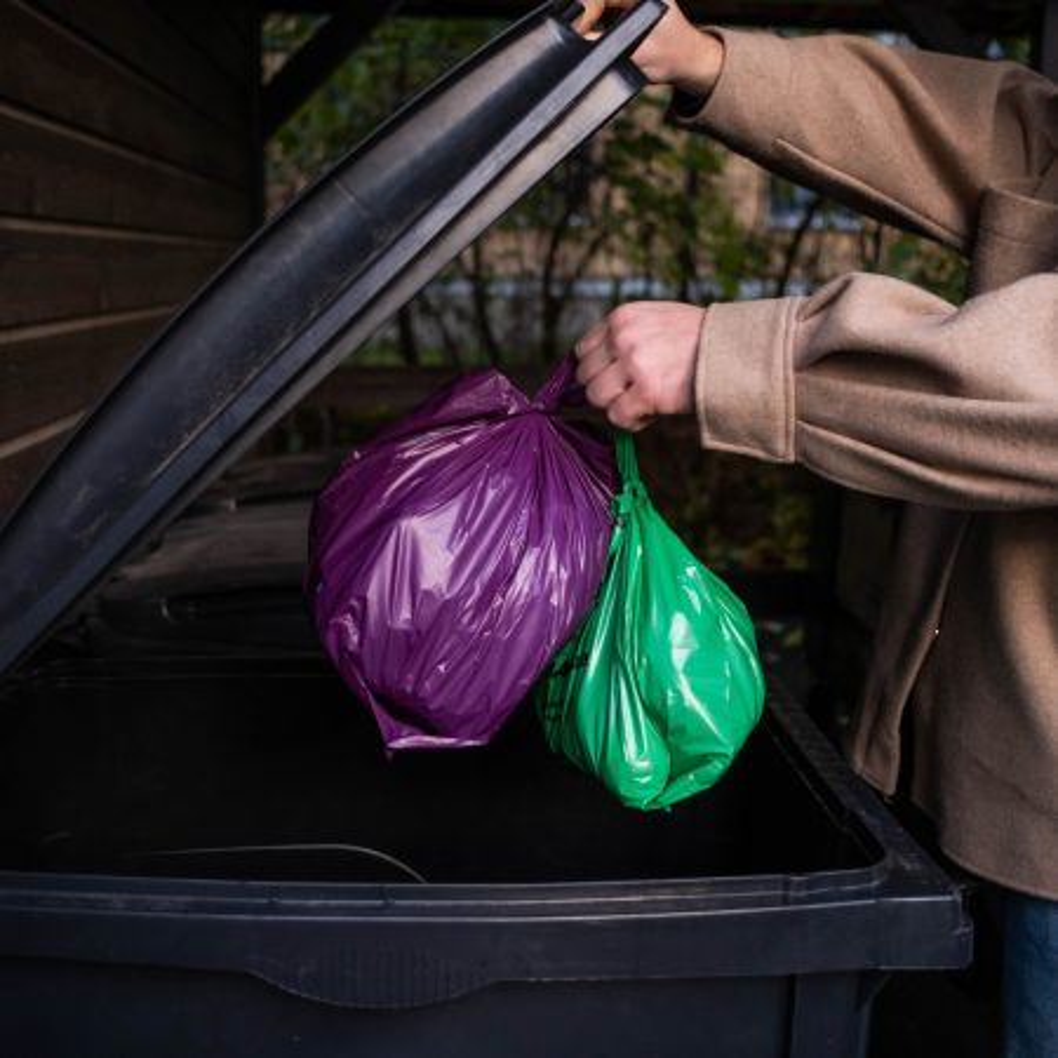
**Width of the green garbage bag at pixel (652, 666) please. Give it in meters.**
0.15 metres

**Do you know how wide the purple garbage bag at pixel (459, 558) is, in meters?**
0.21 metres

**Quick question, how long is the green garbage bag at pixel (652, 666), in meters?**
0.28 metres

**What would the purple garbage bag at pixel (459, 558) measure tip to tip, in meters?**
0.30 metres

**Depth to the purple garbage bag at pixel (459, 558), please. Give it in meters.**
1.35 metres

